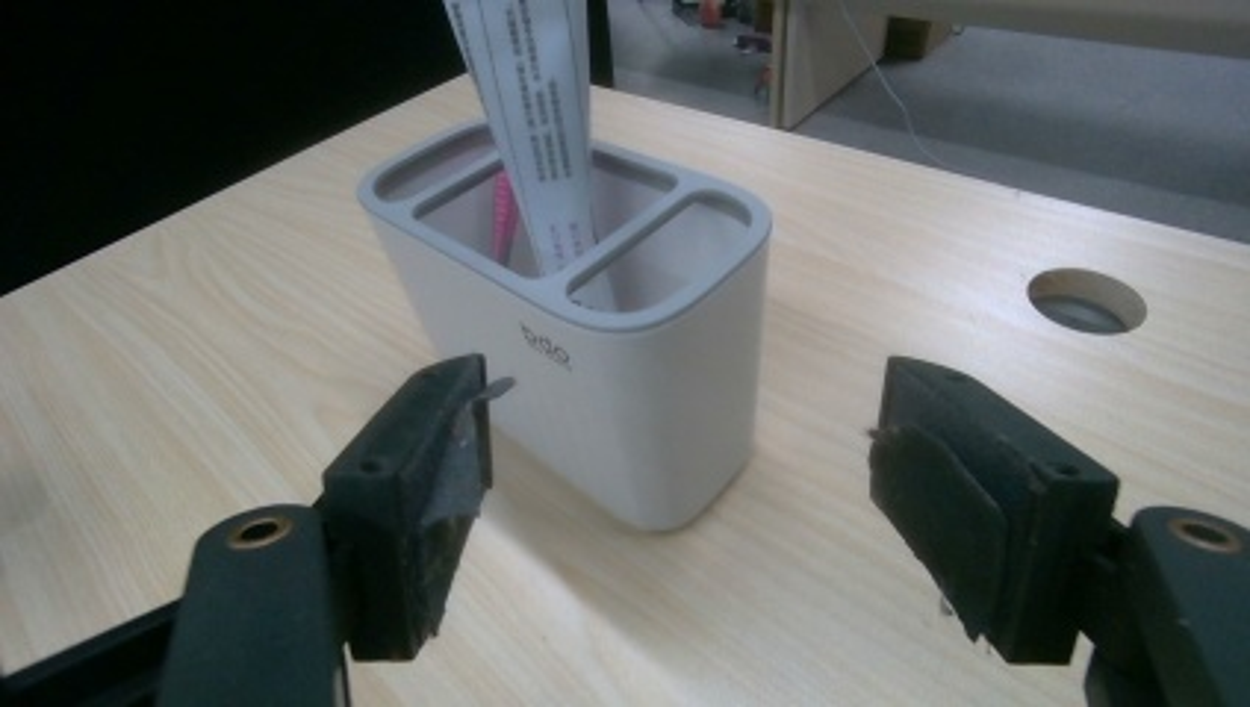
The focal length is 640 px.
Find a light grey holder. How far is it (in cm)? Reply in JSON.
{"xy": [626, 407], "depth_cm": 19.1}
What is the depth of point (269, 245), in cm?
42.9
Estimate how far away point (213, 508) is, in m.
0.282
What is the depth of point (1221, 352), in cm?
28.2
